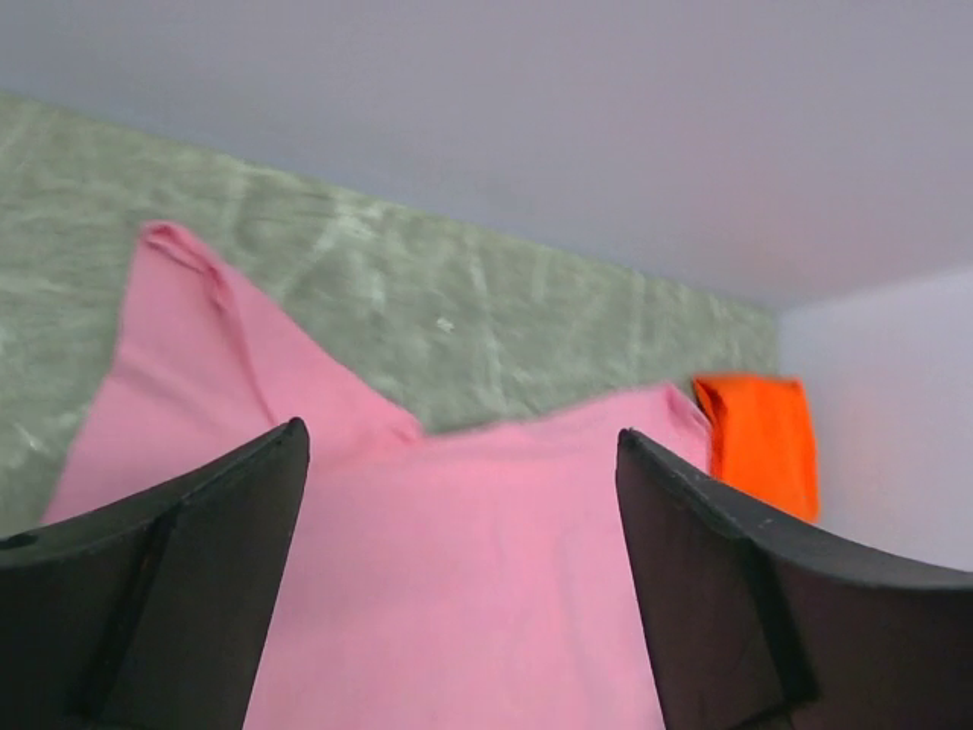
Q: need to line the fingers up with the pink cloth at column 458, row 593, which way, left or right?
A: Left
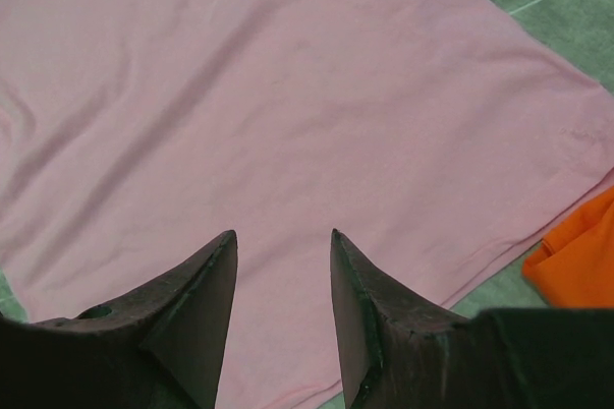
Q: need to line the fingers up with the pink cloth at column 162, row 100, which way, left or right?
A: Left
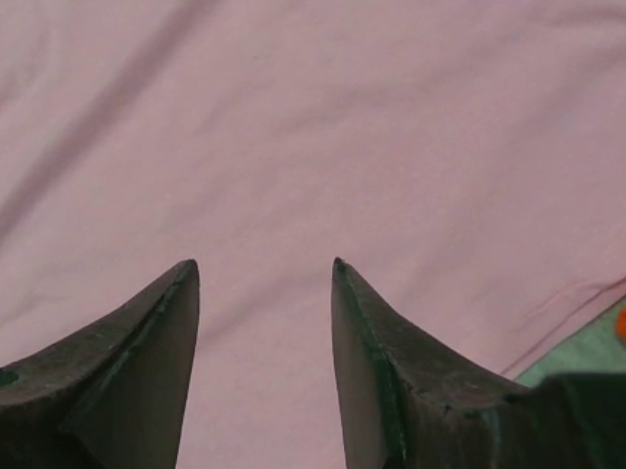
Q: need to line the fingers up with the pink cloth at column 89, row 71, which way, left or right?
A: Left
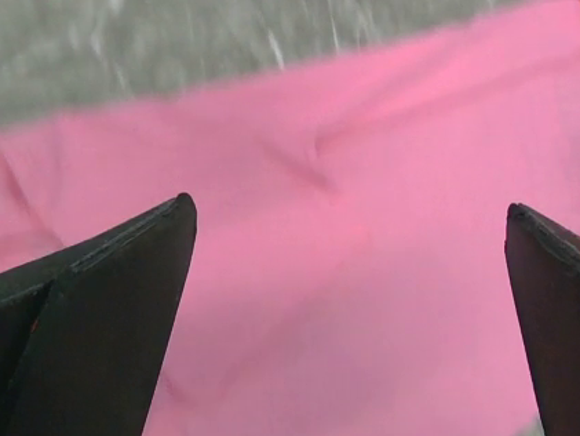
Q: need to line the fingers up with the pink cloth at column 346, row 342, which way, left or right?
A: Left
